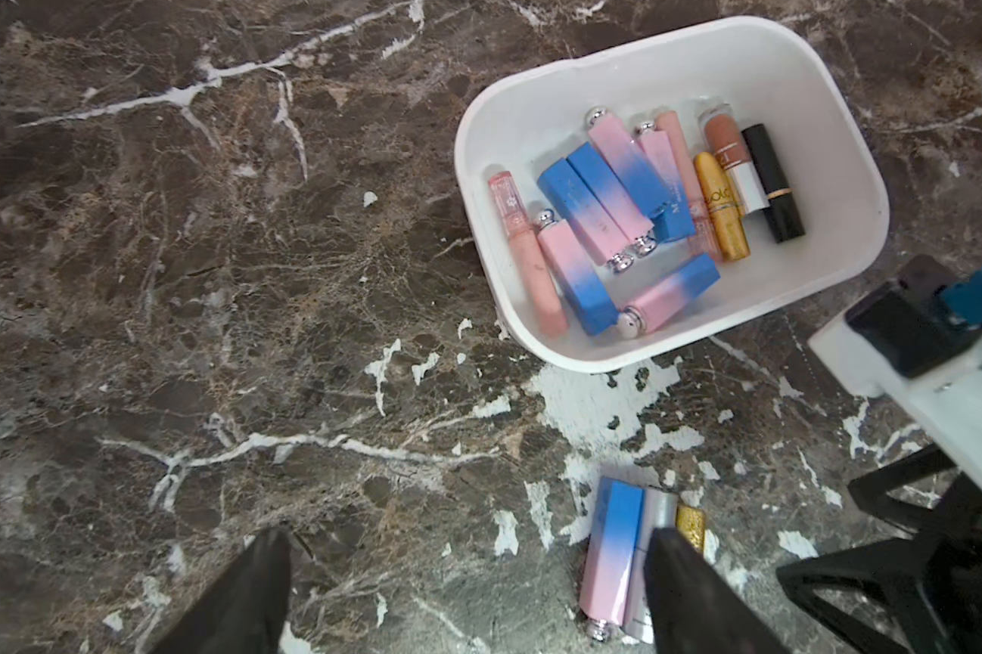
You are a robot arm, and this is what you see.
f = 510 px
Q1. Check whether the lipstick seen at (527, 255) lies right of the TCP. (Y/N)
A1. Y

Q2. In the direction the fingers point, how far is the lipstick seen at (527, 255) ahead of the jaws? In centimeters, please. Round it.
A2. Roughly 23 cm

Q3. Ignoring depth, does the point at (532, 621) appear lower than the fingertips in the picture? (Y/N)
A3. Y

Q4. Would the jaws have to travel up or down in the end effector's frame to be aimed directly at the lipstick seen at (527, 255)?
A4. Down

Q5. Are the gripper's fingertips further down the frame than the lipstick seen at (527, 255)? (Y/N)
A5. Y

